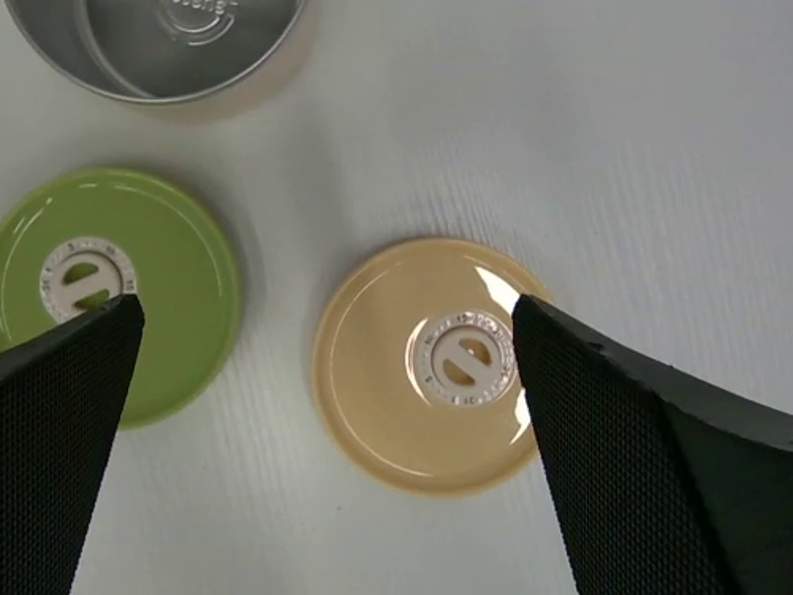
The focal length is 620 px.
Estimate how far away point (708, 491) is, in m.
0.07
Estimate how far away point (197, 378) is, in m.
0.27
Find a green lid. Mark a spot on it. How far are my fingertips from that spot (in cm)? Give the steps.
Where the fingertips would meet: pixel (321, 304), depth ≈ 14.9 cm
Green lid: pixel (103, 231), depth ≈ 27.1 cm
Forward = object depth - fingertip depth = 27.1 - 14.9 = 12.2 cm
Right of the fingertips ≈ -9.9 cm
Down from the fingertips ≈ -1.5 cm
Straight-line distance = √(forward² + right² + down²) = √(12.2² + (-9.9)² + (-1.5)²) = 15.8 cm
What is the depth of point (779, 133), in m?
0.29
